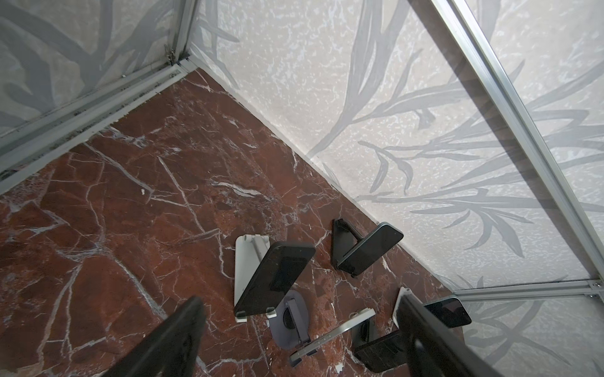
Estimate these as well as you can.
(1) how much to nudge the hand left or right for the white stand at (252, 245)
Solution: 8.2 centimeters to the left, roughly.
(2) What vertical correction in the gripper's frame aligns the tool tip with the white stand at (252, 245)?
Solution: Move the gripper 16.7 centimeters down.
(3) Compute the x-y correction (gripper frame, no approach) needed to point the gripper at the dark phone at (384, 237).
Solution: The gripper should go 17.7 centimeters to the right and 19.3 centimeters down.
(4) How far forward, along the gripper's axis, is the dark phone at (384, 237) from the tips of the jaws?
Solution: 28.3 centimeters in the pointing direction.
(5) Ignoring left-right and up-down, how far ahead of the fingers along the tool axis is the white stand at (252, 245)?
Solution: 23.4 centimeters along the approach axis.
